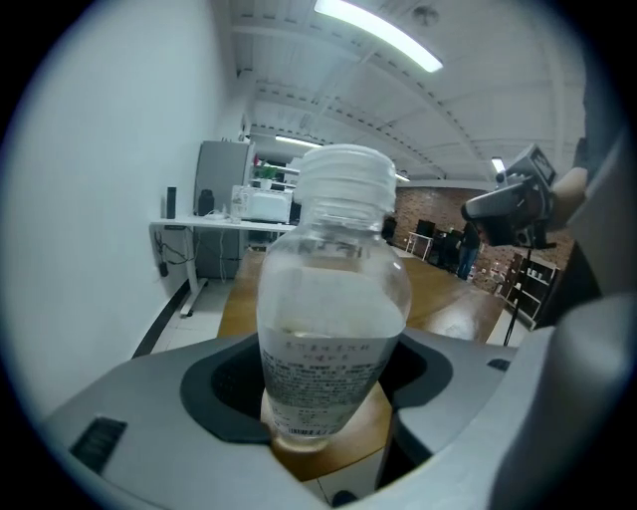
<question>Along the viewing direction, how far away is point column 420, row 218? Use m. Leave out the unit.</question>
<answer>4.5</answer>
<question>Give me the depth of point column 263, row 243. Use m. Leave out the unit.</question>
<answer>3.1</answer>
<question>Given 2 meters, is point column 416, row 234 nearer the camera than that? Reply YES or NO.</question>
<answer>NO</answer>
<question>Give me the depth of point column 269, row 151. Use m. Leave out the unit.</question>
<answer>4.1</answer>
